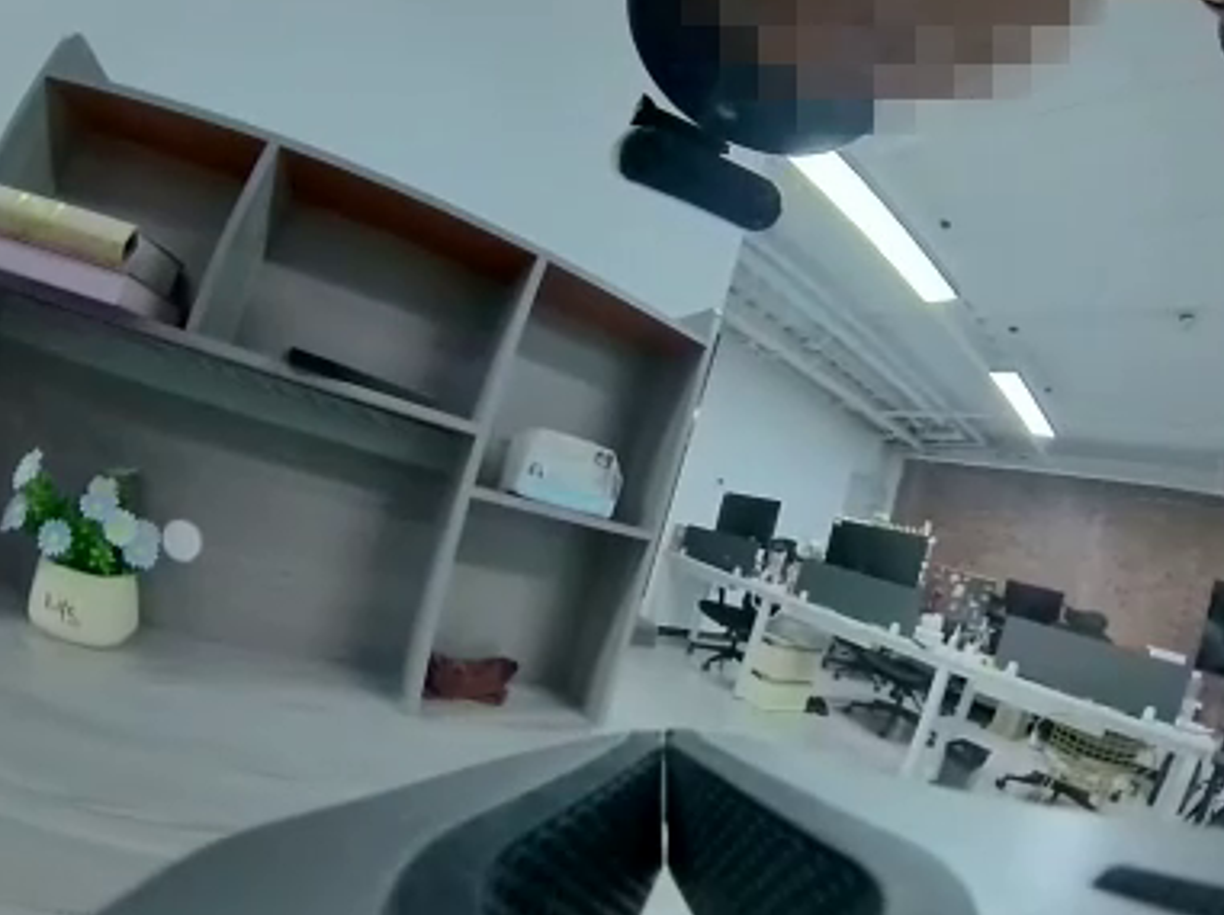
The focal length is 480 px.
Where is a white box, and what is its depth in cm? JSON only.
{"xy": [563, 470], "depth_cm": 57.2}
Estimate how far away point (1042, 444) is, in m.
3.924
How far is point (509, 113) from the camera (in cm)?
52.7
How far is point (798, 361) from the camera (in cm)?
386.2
